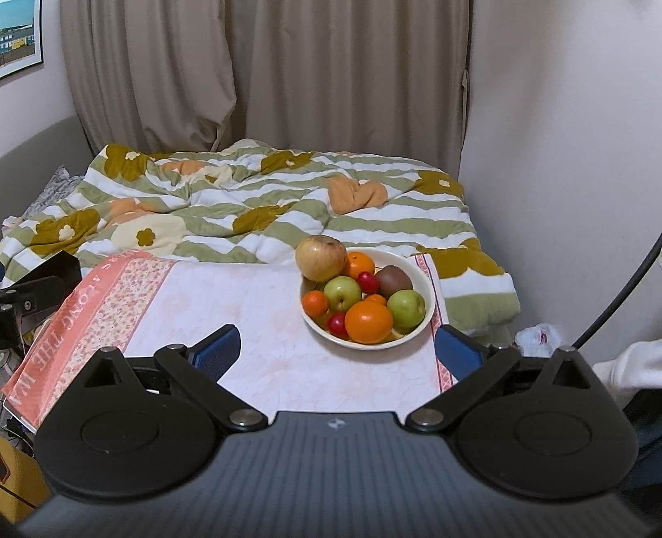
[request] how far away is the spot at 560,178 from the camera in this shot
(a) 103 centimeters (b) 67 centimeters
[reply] (b) 67 centimeters
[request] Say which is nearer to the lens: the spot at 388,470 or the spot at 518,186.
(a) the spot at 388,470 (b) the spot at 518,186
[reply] (a) the spot at 388,470
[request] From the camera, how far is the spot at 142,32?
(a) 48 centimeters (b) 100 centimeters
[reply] (b) 100 centimeters
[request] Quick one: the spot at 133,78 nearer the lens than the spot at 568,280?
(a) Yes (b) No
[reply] (b) No
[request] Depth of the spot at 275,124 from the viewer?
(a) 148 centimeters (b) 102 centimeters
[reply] (a) 148 centimeters
